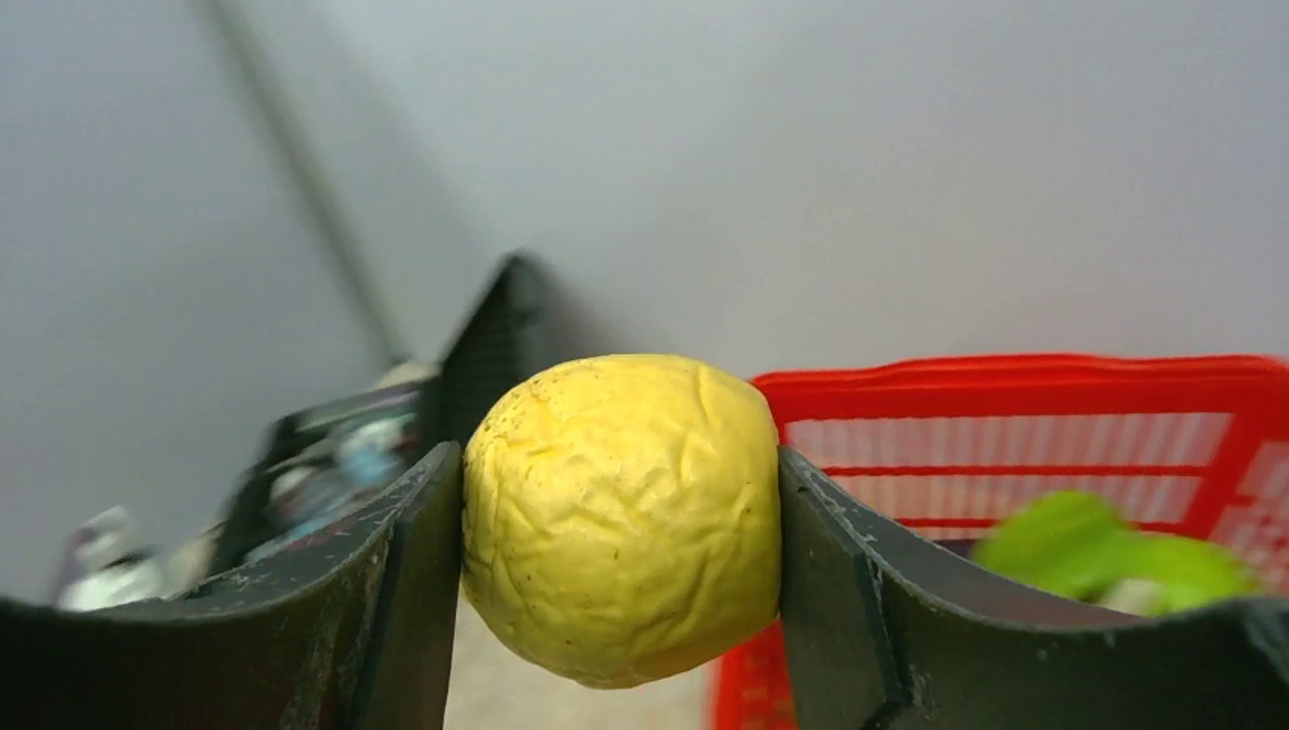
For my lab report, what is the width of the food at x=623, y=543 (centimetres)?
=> 5.9 centimeters
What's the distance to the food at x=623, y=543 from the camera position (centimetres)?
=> The depth is 11.0 centimeters.
